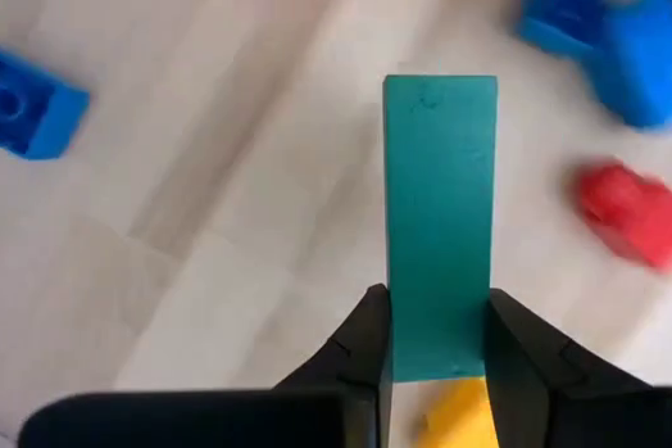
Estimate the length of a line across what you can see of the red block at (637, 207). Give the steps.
True span: about 3.9 cm
Edges: (604, 241), (661, 184)
Span in the image = sqrt((661 - 604)^2 + (241 - 184)^2) = 81 px
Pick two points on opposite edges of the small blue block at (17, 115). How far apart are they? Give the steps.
True span: about 3.2 cm
Edges: (3, 146), (40, 70)
Span in the image = sqrt((40 - 3)^2 + (146 - 70)^2) = 85 px
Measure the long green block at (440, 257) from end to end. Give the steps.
True span: about 6.6 cm
Edges: (440, 76), (440, 378)
Span in the image = 378 - 76 = 302 px
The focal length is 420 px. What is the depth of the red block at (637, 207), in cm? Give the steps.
Distance = focal length * true span / span in the image = 420 * 3.9 / 81 = 20.2 cm
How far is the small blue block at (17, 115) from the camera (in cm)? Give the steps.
Distance = focal length * true span / span in the image = 420 * 3.2 / 85 = 15.8 cm
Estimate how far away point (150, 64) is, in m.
0.175
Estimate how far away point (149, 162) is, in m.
0.182
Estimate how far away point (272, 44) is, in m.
0.181
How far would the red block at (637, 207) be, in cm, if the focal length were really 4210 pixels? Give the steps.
Distance = focal length * true span / span in the image = 4210 * 3.9 / 81 = 202.7 cm
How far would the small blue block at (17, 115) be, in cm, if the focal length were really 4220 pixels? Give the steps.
Distance = focal length * true span / span in the image = 4220 * 3.2 / 85 = 158.9 cm
